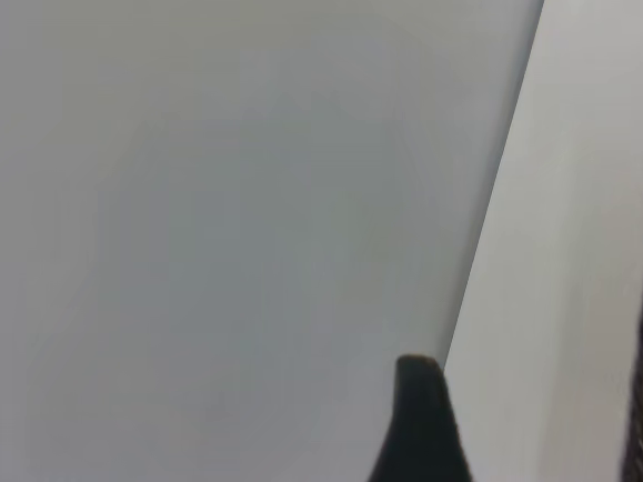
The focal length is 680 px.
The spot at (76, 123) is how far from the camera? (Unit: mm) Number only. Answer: 366
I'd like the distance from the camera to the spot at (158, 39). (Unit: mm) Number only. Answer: 379
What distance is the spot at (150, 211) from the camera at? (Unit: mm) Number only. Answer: 389
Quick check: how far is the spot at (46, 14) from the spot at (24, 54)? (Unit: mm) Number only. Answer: 23
